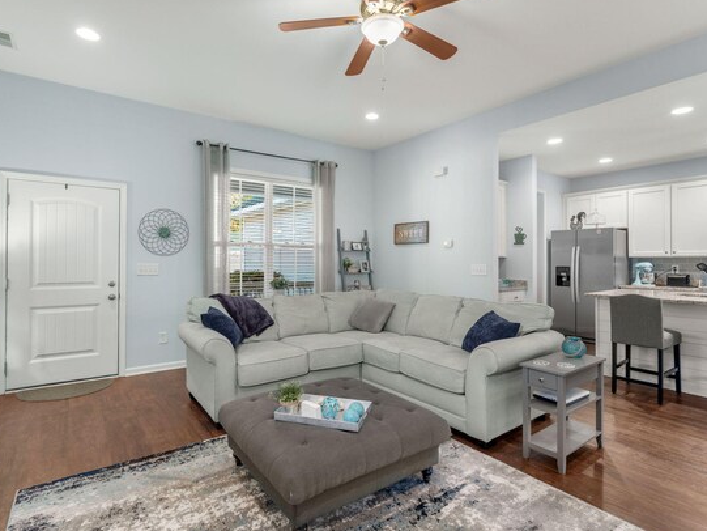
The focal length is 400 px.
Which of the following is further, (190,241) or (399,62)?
(190,241)

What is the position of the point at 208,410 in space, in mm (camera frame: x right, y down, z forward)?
(-1129, 1124, 3117)

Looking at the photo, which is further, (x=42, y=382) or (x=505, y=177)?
(x=505, y=177)

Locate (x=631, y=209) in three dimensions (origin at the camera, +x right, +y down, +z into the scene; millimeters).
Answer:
(4369, -873, 6184)

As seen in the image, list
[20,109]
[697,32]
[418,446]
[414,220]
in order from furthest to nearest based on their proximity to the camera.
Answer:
[414,220] > [20,109] > [697,32] > [418,446]

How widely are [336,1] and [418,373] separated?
268 centimetres

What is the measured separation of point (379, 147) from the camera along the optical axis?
6.00m

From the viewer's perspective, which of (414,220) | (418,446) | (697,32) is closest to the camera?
(418,446)

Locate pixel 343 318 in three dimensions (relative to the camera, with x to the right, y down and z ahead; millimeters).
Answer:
(-111, 568, 4278)

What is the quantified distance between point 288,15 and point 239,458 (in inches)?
114

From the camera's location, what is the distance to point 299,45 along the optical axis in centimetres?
312

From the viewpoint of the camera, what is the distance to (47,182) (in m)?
3.88

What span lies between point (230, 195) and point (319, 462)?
389 centimetres

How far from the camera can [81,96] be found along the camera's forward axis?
157 inches

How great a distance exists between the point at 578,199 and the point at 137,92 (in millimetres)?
6702

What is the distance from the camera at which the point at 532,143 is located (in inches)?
190

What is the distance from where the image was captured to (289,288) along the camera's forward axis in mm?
5375

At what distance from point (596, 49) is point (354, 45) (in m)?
1.94

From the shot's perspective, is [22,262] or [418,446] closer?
[418,446]

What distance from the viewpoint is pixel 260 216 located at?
204 inches

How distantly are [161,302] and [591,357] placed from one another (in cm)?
416

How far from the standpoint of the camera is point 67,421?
10.2 ft

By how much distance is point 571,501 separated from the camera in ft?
6.73
